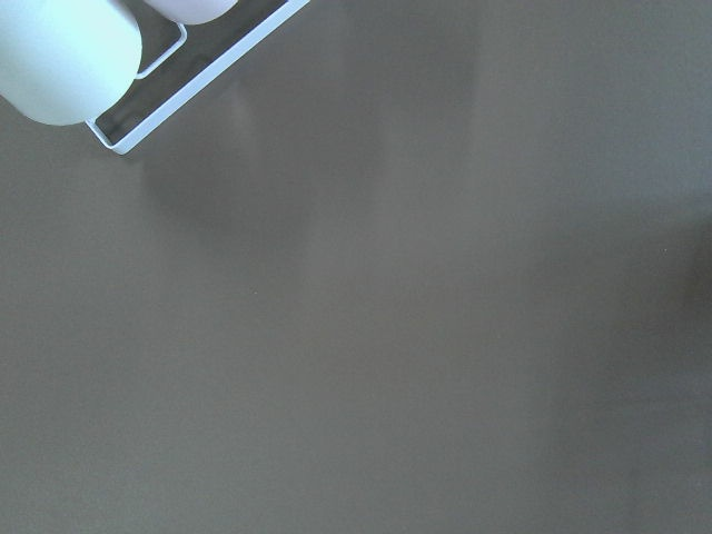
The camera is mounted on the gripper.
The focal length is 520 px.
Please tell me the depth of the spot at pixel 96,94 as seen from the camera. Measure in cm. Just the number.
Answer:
25.1
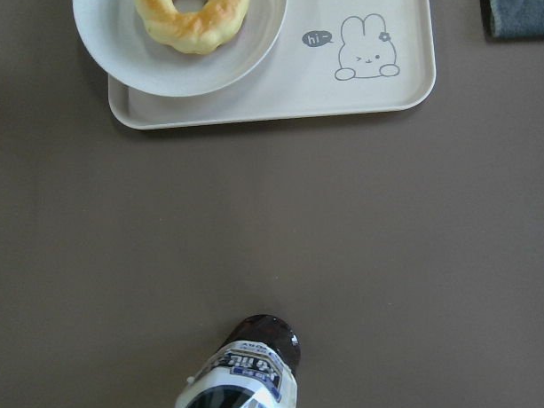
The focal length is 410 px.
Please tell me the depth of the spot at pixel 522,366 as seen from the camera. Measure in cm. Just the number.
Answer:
35.2
